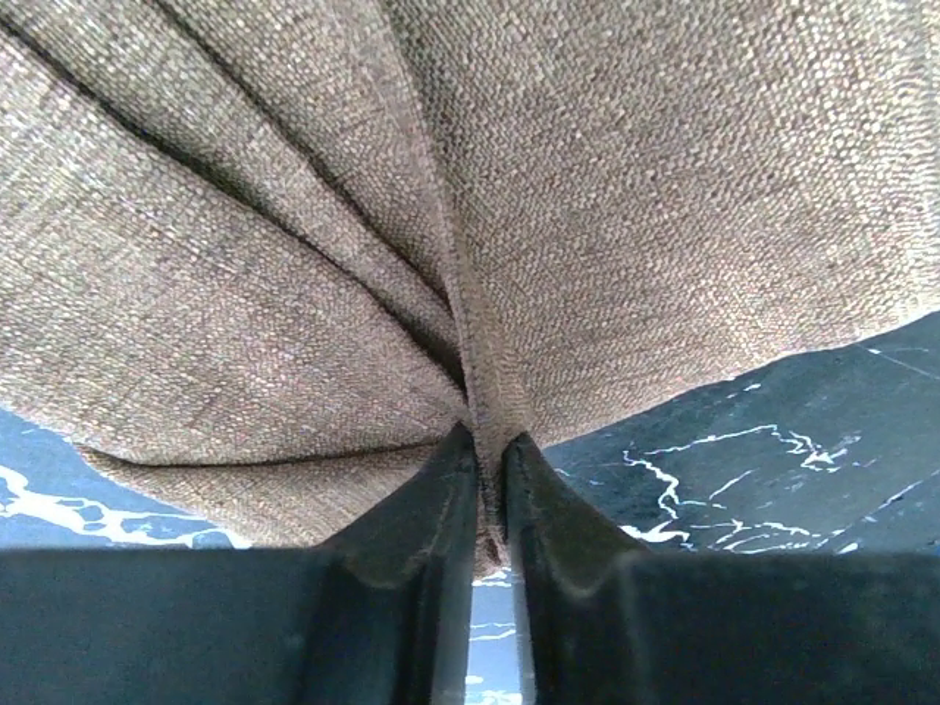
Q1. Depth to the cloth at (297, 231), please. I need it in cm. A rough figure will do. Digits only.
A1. 10

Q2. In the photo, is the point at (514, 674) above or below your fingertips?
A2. Below

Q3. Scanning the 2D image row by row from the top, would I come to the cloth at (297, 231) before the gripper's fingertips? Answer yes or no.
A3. Yes

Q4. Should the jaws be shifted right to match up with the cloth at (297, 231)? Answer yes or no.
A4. No

